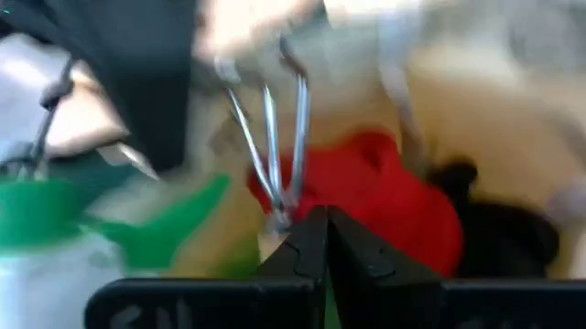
is pixel [151, 149] nearer to camera compared to pixel [289, 260]
Return a boolean.
Answer:
false
is pixel [318, 247] nearer to camera compared to pixel [178, 166]
Return a boolean.
Answer:
true
is pixel [76, 85] nearer to camera compared to pixel [107, 71]
Return a boolean.
Answer:
false
What's the camera's distance to pixel [113, 44]? (in m) Tell me briefly.
Answer:
Its depth is about 0.081 m.
how far away is pixel [289, 260] from pixel [76, 85]
(in m) Tell me briefly.
Answer:
approx 0.518 m
Using depth, how far is pixel [113, 44] from pixel [151, 149]? (in m) Tell me briefly.
Answer:
That's roughly 0.031 m.
Please give distance of pixel [318, 247] from pixel [107, 71]. (in m) Tell me briefly.
Answer:
0.075 m or so.
